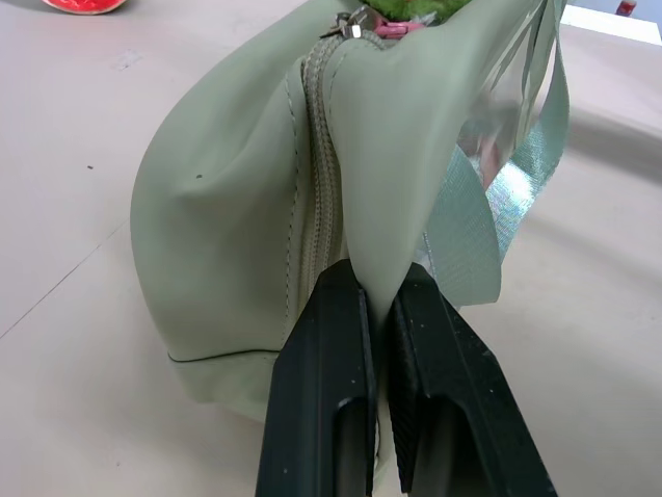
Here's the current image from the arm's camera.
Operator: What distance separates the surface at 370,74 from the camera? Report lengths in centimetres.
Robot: From the lens, the surface at 370,74 is about 8.3 cm away.
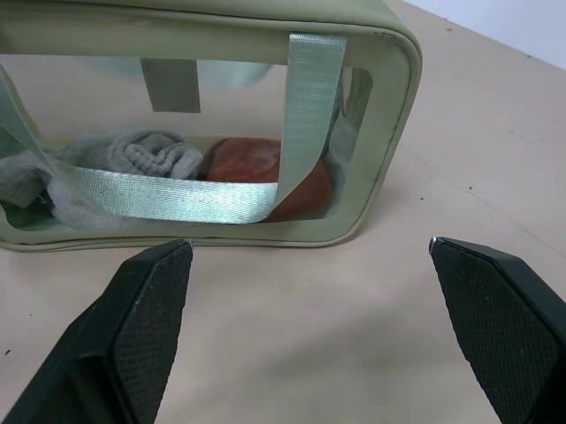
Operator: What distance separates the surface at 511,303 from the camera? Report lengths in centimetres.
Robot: From the lens, the surface at 511,303 is about 6.8 cm away.
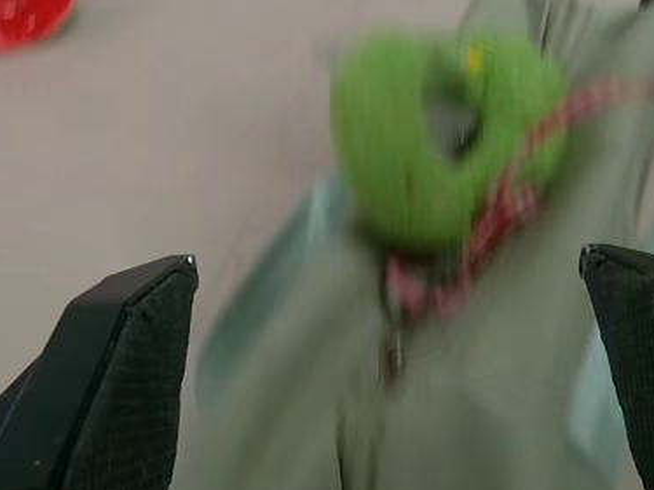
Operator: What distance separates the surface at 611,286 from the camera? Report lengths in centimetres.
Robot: From the lens, the surface at 611,286 is about 9.6 cm away.
